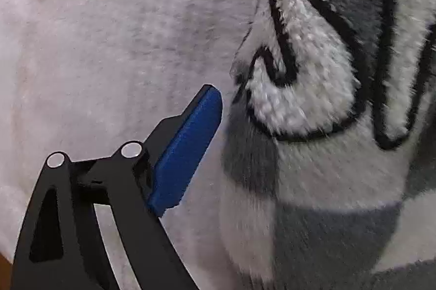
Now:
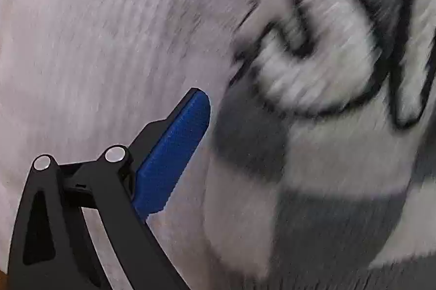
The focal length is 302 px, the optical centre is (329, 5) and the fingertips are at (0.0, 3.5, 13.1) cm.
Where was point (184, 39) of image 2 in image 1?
[200, 54]
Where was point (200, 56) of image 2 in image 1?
[217, 70]
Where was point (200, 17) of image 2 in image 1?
[214, 33]
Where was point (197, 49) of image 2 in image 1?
[213, 63]
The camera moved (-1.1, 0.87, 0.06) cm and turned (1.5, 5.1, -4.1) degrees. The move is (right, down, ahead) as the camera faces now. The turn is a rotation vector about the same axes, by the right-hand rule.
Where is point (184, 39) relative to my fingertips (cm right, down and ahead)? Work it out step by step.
Match in image 1: (200, 54)
Lens distortion: too large to triangulate
Estimated depth ≈ 16.0 cm
Right of the camera ≈ -8.4 cm
Down from the camera ≈ 1.9 cm
From the fingertips = (right, down, depth) − fingertips = (-8.4, 1.9, 16.0) − (0.0, 3.5, 13.1) = (-8.4, -1.6, 2.9) cm
Between the fingers? no
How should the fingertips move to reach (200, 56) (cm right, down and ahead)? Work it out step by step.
Match in image 1: (217, 70)
Lens distortion: too large to triangulate
Estimated depth ≈ 16.1 cm
Right of the camera ≈ -7.4 cm
Down from the camera ≈ 3.0 cm
From the fingertips = (right, down, depth) − fingertips = (-7.4, 3.0, 16.1) − (0.0, 3.5, 13.1) = (-7.4, -0.5, 3.0) cm
Between the fingers? no
